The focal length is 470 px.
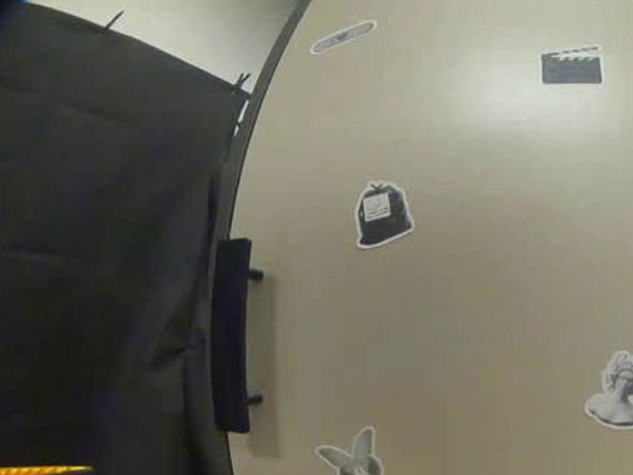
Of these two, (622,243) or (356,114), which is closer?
(622,243)

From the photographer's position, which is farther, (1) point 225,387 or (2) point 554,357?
(1) point 225,387

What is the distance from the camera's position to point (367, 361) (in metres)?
0.286

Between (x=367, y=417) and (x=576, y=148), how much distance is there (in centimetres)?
24.0

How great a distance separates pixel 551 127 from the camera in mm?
265

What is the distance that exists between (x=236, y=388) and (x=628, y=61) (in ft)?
1.208

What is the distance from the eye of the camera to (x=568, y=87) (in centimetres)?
26.8

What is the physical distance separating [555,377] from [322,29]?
1.354 feet

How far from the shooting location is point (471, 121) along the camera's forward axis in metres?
0.296

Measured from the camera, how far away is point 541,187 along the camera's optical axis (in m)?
0.256

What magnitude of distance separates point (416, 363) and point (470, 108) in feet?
0.654

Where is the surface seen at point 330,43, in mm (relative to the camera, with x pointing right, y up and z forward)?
(-11, 206, 405)

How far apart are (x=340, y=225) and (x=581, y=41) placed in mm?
231

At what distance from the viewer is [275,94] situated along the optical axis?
0.414 metres

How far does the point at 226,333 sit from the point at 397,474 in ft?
0.515

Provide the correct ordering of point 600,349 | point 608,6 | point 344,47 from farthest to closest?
1. point 344,47
2. point 608,6
3. point 600,349

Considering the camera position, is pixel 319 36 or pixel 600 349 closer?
pixel 600 349

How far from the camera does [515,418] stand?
227 millimetres

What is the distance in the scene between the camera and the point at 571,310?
0.225 metres

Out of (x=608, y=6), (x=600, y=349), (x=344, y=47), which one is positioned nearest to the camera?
(x=600, y=349)

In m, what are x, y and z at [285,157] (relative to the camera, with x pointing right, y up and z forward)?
(-0.030, 0.073, 0.375)

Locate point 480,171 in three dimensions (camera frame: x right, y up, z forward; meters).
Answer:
(0.101, 0.050, 0.281)

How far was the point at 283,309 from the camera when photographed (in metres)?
0.331
